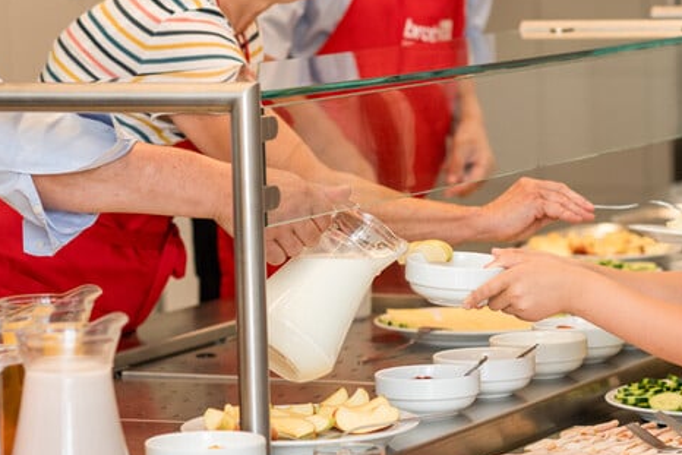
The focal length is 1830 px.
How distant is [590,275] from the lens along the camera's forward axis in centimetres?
202

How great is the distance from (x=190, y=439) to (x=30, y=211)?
303 mm

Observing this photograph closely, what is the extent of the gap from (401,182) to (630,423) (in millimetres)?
481

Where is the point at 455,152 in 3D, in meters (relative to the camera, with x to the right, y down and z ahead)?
(0.14, -0.09, 2.27)

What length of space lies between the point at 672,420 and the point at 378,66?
59cm

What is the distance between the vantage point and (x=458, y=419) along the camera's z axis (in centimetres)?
221

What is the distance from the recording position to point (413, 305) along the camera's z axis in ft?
9.31

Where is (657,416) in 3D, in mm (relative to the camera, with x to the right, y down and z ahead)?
(408, 243, 2355)

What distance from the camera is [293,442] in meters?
1.95

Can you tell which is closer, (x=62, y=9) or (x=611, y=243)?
(x=611, y=243)

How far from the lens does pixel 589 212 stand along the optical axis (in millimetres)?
2473

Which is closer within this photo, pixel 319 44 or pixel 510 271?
pixel 510 271

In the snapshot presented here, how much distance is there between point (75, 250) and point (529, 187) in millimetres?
644

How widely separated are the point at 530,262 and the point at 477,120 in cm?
32

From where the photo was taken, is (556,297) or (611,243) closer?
(556,297)

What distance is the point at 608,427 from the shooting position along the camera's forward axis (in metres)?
2.32

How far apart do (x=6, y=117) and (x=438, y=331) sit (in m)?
0.88

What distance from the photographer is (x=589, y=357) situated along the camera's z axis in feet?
8.43

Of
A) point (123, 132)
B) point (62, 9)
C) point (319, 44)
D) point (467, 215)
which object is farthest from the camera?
point (62, 9)

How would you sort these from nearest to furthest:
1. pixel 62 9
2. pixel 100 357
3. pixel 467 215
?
pixel 100 357 → pixel 467 215 → pixel 62 9

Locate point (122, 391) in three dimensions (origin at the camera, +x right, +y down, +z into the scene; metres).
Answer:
(-0.27, 0.21, 2.32)

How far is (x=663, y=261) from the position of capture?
301cm

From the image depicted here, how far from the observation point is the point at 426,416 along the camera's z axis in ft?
7.21
